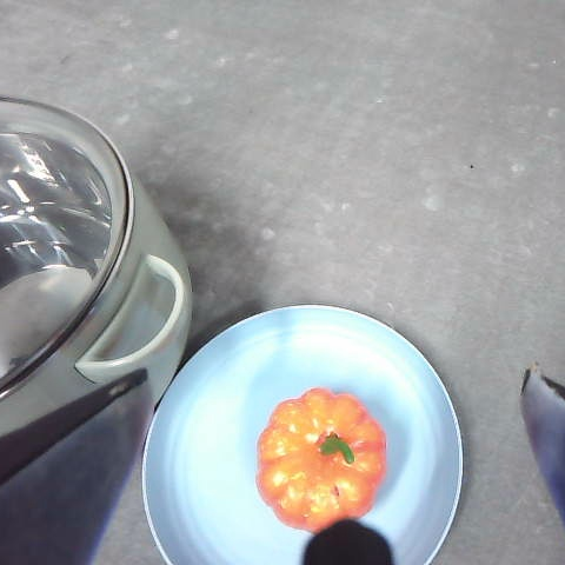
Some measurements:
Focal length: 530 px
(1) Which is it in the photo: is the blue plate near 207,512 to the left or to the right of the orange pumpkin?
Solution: Left.
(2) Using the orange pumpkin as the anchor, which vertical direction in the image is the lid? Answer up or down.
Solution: Up.
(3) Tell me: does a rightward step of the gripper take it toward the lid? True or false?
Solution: False.
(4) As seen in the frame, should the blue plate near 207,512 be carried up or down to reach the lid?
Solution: Up.
